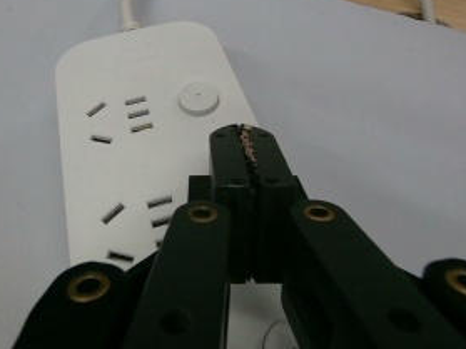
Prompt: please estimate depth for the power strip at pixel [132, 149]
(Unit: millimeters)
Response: 120 millimeters

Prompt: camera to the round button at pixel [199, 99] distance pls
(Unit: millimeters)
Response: 129 millimeters

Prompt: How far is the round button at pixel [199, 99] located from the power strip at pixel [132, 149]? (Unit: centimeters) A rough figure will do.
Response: 3 centimeters

